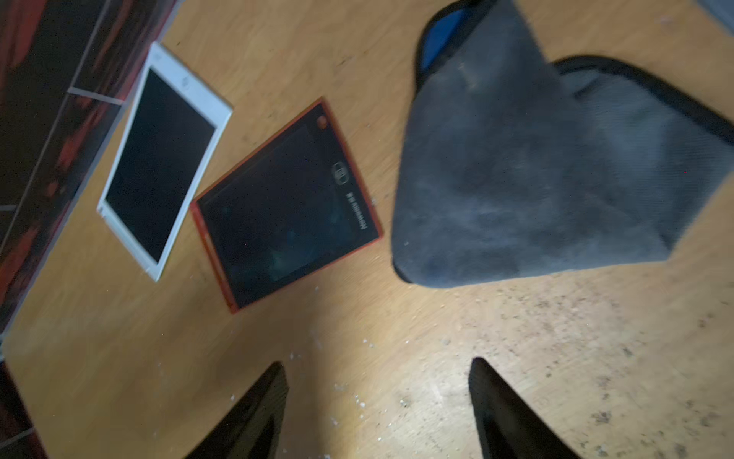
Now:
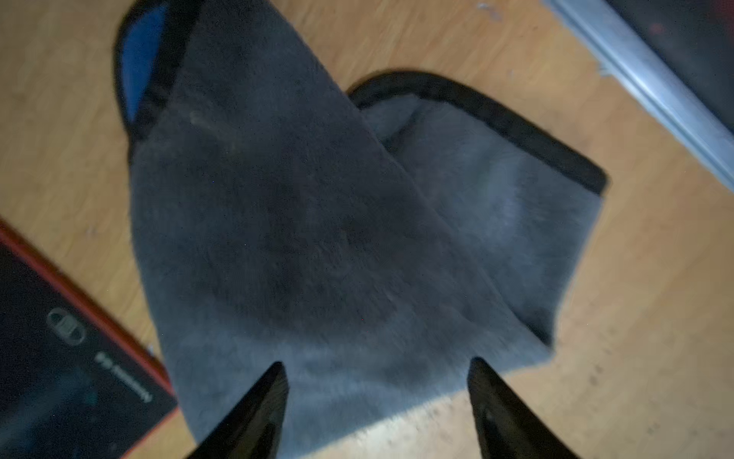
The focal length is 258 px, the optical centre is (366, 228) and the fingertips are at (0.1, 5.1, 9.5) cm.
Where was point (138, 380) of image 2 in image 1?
[363, 215]
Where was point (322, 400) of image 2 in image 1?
[482, 242]
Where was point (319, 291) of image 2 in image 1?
[502, 174]
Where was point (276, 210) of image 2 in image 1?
[487, 126]
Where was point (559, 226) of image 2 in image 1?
[694, 169]
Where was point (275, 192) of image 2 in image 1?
[488, 116]
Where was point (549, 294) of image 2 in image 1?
[676, 225]
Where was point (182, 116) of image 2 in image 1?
[456, 64]
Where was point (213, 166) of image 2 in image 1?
[460, 94]
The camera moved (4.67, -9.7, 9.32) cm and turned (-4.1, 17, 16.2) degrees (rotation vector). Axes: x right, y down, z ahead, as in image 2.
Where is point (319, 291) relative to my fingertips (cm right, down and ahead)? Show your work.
In image 1: (502, 174)
Lens distortion: small
With the camera's turn undone = (502, 174) rotated by (4.1, -17, -16.2) degrees = (397, 137)
Shift in y = 137 - 291 = -154 px
Pixels from centre = 137 - 228 = -91 px
Depth = (focal length · move down - pixels from centre · move ahead) / shift = (258 · (-9.7) - (-91) · 9.32) / (-154) = (-2502.6 - (-848.12)) / (-154) = -1654.48 / (-154) = 10.7 cm
Right of the camera ≈ -2.0 cm
Down from the camera ≈ 2.4 cm
Offset = (right, down, depth) - fingertips = (-2.0, 2.4, 10.7) - (0.1, 5.1, 9.5) = (-2.1, -2.7, 1.2) cm
Between the fingers? no
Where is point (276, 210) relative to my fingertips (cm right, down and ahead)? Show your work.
In image 1: (487, 126)
Lens distortion: small, but non-square pixels can throw off triangulation
Depth ≈ 11.9 cm
Right of the camera = (x - centre x) · depth / focal length = (276 - 366) · 11.9 / 258 = -4.2 cm
Down from the camera = (y - centre y) · depth / focal length = (210 - 228) · 11.9 / 258 = -0.8 cm
Offset = (right, down, depth) - fingertips = (-4.2, -0.8, 11.9) - (0.1, 5.1, 9.5) = (-4.3, -5.9, 2.4) cm
Between the fingers? no
